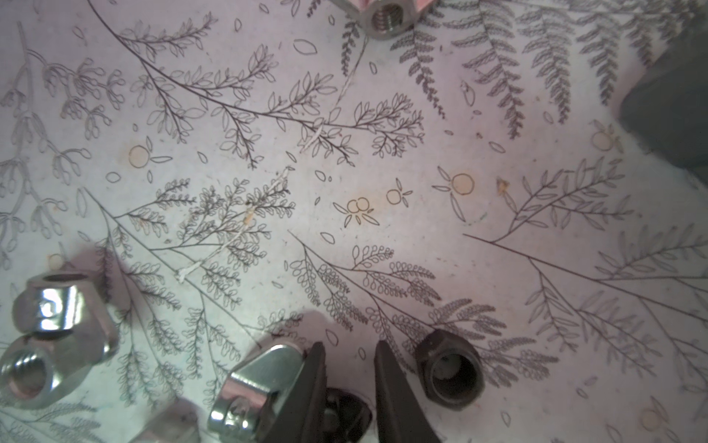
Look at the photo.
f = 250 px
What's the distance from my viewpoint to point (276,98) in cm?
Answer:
10.4 cm
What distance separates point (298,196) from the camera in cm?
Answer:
10.2 cm
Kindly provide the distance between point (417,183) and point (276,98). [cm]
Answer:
6.7 cm
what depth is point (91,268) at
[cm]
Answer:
10.5 cm
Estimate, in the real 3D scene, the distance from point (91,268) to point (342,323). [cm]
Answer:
10.8 cm
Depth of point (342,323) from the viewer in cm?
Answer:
10.0 cm
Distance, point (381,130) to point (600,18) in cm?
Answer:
9.7 cm
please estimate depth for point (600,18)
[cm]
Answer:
9.9 cm
